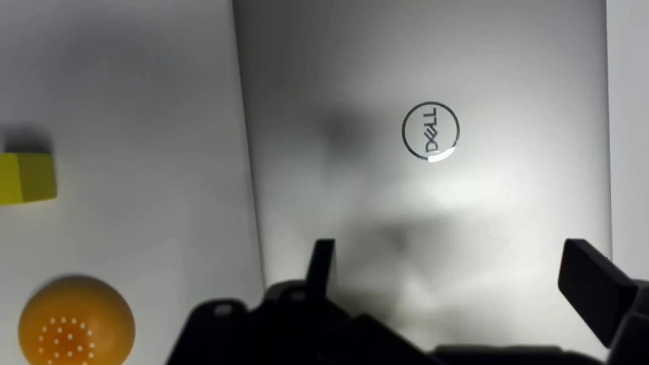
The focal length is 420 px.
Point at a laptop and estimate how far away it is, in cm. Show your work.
Location: (430, 195)
Endpoints: (254, 178), (609, 178)
Apparent span = 609 − 254 = 355 px
True span ≈ 21.8 cm
Distance from the camera = focal length × true span ÷ apparent span = 420 × 21.8 ÷ 355 = 25.8 cm
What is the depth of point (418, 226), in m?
0.259
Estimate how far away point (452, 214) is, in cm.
25.9
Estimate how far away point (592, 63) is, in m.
0.251
